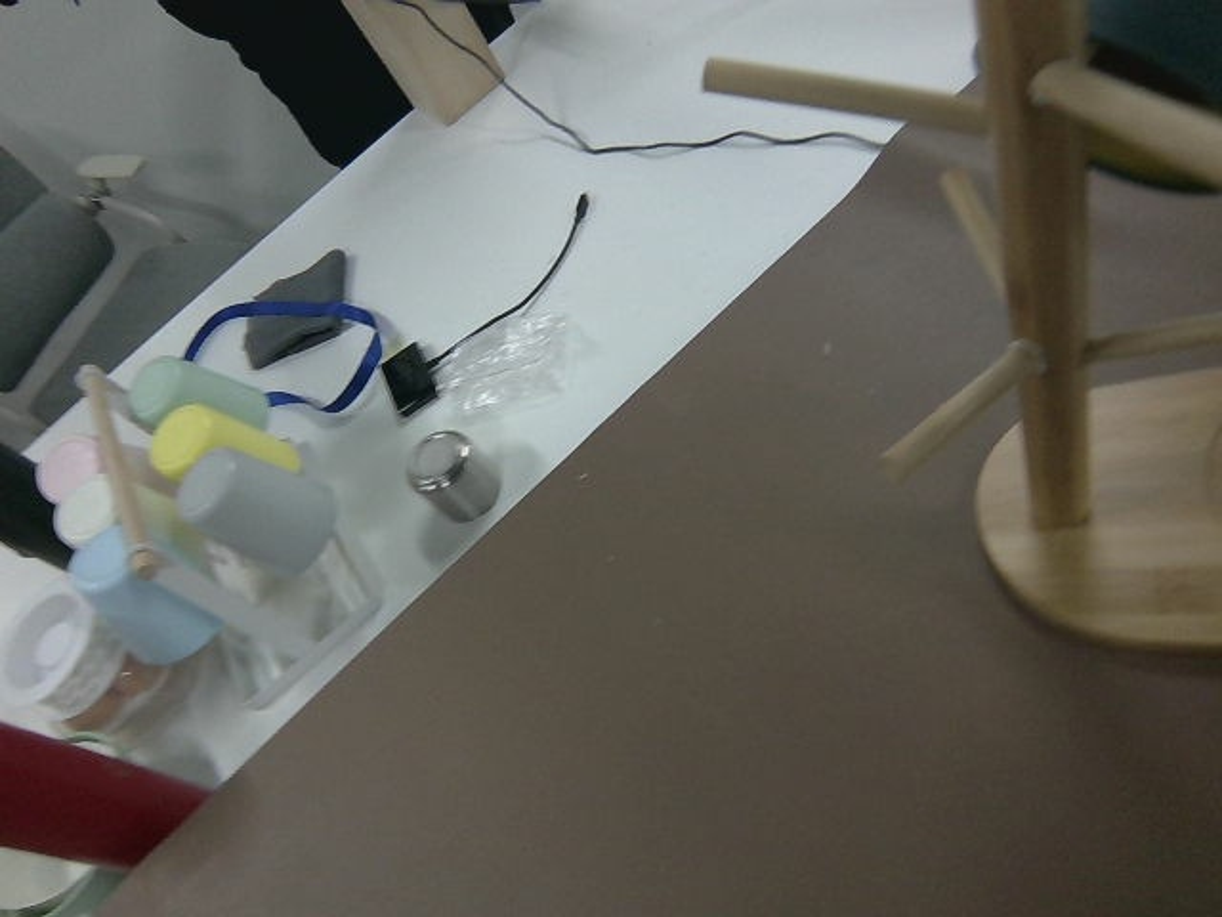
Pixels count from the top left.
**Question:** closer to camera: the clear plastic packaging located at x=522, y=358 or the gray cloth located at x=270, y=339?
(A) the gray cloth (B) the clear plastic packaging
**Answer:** (B)

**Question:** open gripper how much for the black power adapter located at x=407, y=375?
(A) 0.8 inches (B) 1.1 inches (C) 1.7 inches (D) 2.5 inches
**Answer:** (C)

